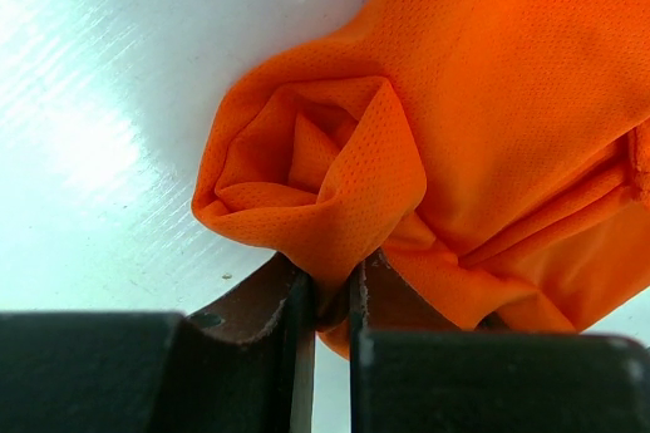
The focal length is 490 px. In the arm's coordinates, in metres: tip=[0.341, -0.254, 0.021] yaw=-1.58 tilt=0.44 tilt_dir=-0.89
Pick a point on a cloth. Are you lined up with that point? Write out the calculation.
Cloth: at (532, 119)
Where the gripper would land: (328, 208)
Gap right in the image ≈ 0.065 m
Gap up in the image ≈ 0.027 m
Image right, in the arm's axes = (cos(yaw), sin(yaw)) = (cos(-1.58), sin(-1.58)) = (-0.009, -1.000)
Image up, in the arm's axes = (-sin(yaw), cos(yaw)) = (1.000, -0.009)
Move = gap right × image right + gap up × image up = 0.065 × (-0.009, -1.000) + 0.027 × (1.000, -0.009) = (0.026, -0.065) m
Goal = tip + move = (0.341, -0.254) + (0.026, -0.065) = (0.367, -0.319) m
Distance to move = √(0.026² + (-0.065)²) = 0.070 m
Lined up (within 0.02 m)? 0.070 ≥ 0.02, so no
